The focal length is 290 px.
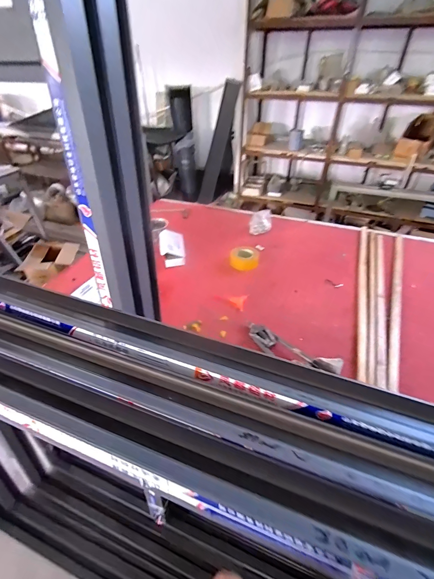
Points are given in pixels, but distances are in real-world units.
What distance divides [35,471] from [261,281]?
4.241 feet

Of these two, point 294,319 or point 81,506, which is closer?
point 294,319

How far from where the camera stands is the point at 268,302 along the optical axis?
1.106 meters

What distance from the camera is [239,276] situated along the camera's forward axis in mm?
1259

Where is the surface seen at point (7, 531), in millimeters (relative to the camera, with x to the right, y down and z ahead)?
(-870, 1005, 1192)

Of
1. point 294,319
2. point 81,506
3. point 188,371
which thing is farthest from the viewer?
point 81,506

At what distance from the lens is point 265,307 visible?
3.567 ft

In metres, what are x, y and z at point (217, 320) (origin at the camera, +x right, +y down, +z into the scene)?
(0.003, 0.116, 1.059)

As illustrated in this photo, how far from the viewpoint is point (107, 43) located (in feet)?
1.241

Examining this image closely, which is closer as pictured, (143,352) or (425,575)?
(425,575)

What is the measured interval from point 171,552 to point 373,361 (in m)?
1.125

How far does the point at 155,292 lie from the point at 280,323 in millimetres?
547

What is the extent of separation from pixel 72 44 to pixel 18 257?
8.384 ft

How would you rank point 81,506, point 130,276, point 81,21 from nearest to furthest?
point 81,21 → point 130,276 → point 81,506

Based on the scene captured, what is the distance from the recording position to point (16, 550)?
3.880ft

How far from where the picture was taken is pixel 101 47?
370 millimetres

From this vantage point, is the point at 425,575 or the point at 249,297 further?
the point at 249,297

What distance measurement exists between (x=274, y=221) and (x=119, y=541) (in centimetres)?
167.4

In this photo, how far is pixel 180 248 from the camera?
52.28 inches

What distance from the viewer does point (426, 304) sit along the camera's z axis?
1150 millimetres

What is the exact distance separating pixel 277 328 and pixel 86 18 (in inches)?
35.28

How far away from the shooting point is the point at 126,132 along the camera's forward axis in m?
0.455

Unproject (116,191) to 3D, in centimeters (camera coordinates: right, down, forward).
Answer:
(-16.2, -15.7, 46.1)
